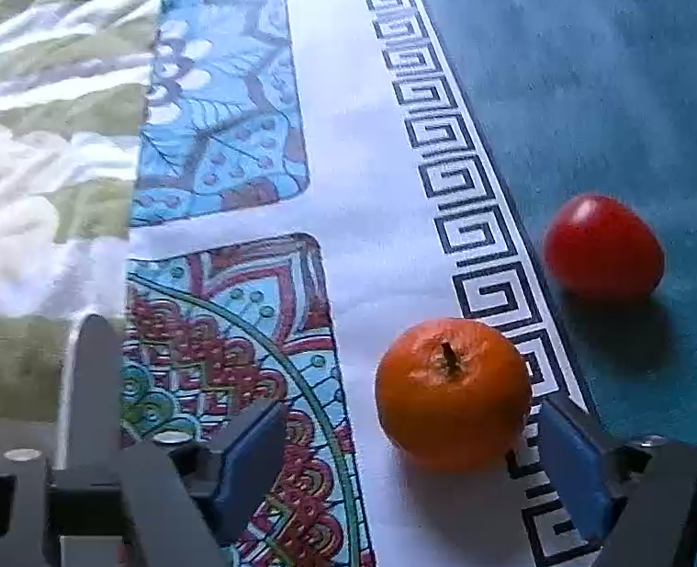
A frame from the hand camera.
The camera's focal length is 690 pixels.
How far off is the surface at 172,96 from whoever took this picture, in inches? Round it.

around 11 inches

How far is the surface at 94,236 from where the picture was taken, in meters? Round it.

around 0.50 meters

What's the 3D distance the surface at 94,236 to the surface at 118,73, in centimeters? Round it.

around 25 centimeters

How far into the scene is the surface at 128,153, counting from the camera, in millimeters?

around 565 millimeters

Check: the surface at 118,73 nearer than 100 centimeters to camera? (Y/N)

Y

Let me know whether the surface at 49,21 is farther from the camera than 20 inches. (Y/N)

Y

